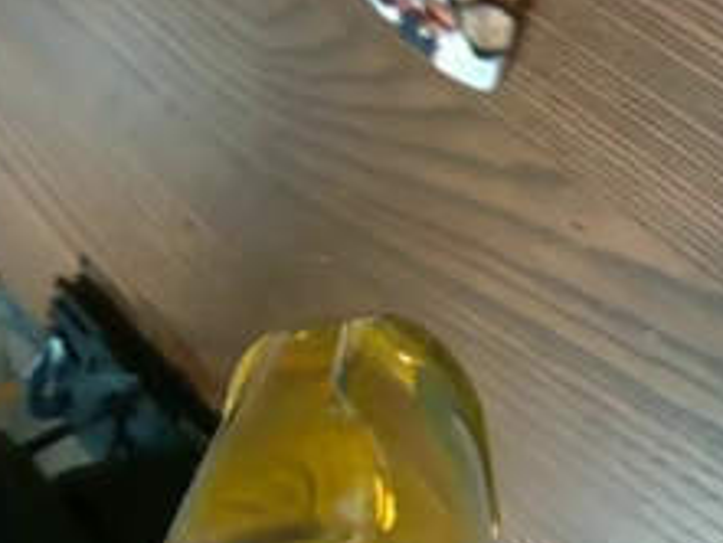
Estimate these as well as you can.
> Point <381, 299> — depth, in cm? Just the number.
44.0
> Which is nearer to us in this shot, point <165, 367> or point <718, 322>?
point <718, 322>
> Tell me the distance from the camera to point <547, 103>. Measure in cm. Just the number.
37.5
> Please report the distance between the lens and point <613, 348>. Measure in cm. Just the number.
36.7
> how far away is point <688, 250> from point <518, 371>
Measure in cm. Just the number.
8.1
